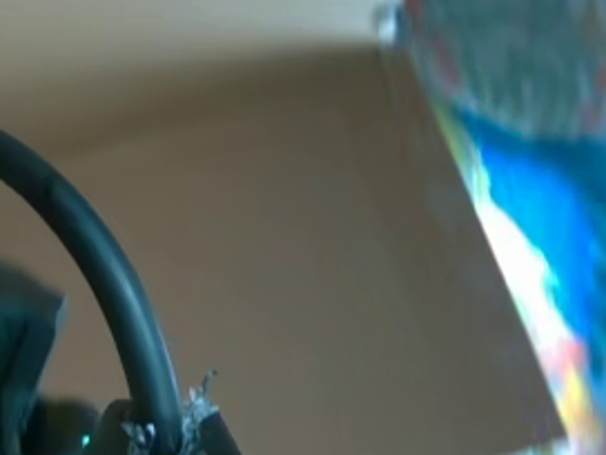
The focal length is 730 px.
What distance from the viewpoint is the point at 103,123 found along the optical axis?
3.520 feet

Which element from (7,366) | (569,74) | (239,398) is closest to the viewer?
(7,366)

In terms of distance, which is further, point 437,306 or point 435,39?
point 435,39

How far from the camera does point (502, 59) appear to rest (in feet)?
8.395

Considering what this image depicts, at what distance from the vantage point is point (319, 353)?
1095 millimetres

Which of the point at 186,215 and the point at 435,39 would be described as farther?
the point at 435,39

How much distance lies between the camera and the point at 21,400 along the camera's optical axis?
0.389m

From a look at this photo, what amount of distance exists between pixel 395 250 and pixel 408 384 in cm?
19.1

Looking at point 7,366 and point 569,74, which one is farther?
point 569,74

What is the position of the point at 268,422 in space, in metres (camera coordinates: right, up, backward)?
(-0.055, -0.282, -1.081)

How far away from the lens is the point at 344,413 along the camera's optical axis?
1086mm

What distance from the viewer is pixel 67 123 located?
1.032 meters

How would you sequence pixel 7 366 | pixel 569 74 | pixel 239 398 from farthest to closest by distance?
pixel 569 74, pixel 239 398, pixel 7 366

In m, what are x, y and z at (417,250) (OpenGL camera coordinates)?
(0.162, -0.032, -1.116)

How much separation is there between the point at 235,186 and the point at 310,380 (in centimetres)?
31.0

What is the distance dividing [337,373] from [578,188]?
5.677 feet

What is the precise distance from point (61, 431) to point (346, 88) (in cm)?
83.3

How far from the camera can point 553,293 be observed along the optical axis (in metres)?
2.575

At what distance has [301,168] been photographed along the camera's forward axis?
113.0cm

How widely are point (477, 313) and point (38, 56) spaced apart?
0.707 metres

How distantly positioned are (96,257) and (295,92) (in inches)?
42.11

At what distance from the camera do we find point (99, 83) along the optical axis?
0.942m

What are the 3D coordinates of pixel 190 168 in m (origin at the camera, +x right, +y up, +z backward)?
(-0.179, 0.093, -1.133)
